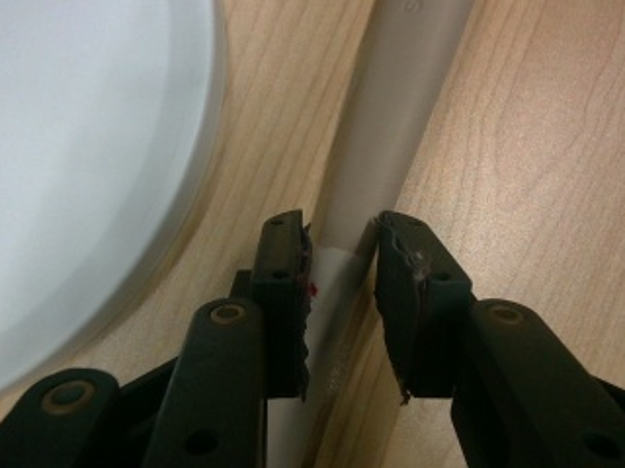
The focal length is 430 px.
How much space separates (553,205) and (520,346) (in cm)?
7.2

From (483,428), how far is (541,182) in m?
0.08

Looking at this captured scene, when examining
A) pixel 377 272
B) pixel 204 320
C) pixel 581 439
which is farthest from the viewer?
pixel 377 272

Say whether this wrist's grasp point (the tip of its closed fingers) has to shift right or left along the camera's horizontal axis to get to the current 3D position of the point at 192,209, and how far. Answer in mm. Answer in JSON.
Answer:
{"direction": "left", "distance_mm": 42}

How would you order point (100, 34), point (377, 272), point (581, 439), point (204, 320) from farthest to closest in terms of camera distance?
point (100, 34), point (377, 272), point (204, 320), point (581, 439)

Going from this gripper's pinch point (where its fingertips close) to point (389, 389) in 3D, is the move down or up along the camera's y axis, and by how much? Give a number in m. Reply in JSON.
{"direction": "down", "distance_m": 0.034}

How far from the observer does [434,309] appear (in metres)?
0.07

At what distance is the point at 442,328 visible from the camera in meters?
0.07

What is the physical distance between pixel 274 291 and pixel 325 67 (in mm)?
80

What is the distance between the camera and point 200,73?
0.11 m

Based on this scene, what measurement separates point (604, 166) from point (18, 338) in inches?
6.50

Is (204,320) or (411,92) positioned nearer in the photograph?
(204,320)

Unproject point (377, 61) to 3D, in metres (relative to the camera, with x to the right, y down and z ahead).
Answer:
(0.015, -0.040, 0.098)

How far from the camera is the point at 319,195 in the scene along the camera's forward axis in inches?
4.74

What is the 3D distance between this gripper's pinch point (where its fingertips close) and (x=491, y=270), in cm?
4.2

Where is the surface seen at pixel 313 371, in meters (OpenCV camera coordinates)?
(0.000, 0.032, 0.099)

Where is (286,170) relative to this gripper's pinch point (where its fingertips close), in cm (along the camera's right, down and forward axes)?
(-1.5, -2.6, 0.8)

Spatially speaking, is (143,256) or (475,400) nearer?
(475,400)

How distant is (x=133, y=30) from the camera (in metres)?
0.12

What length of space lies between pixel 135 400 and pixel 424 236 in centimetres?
5.9

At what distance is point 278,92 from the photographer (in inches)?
4.87

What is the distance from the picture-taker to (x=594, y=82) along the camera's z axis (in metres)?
0.12

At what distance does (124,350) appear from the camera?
0.12 m

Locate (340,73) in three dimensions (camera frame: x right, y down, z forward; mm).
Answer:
(8, -47, 124)

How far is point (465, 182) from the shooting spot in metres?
0.12

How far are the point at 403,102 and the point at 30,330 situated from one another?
11.0cm

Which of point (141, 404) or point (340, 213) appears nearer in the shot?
point (141, 404)
